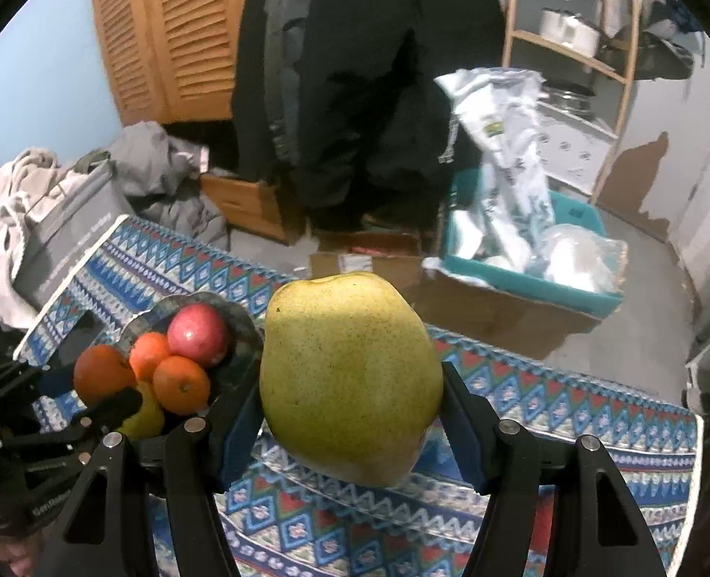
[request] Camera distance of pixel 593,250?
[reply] Its depth is about 0.388 m.
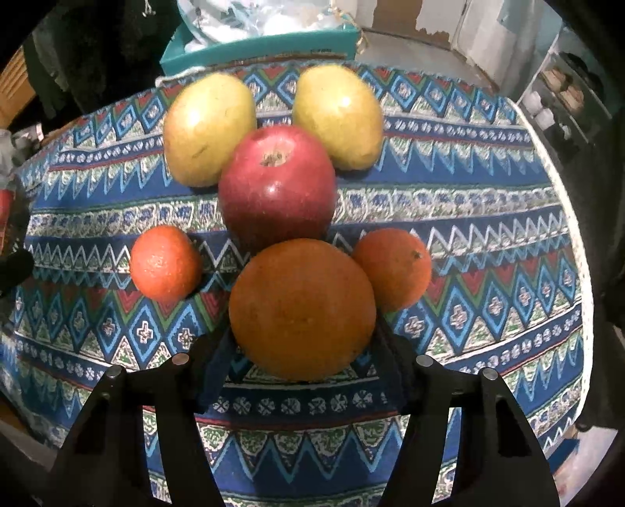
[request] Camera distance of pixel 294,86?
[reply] Its depth is about 0.181 m.
